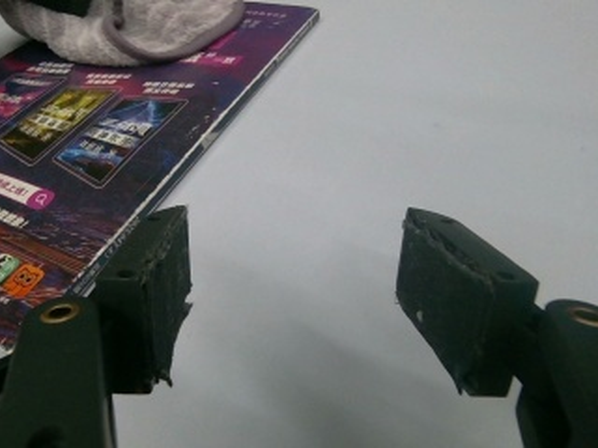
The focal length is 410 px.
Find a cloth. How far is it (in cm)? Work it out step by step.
Position in the image: (120, 32)
Endpoints: (21, 32), (225, 32)
Apparent size = 225 - 21 = 204 px
Real size ≈ 13.8 cm
Depth = focal length · real size / apparent size = 410 · 13.8 / 204 = 27.7 cm
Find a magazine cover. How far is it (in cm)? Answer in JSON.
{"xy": [17, 172], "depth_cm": 19.4}
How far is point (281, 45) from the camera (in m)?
0.242
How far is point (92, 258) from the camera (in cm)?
15.2
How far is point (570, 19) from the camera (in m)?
0.234
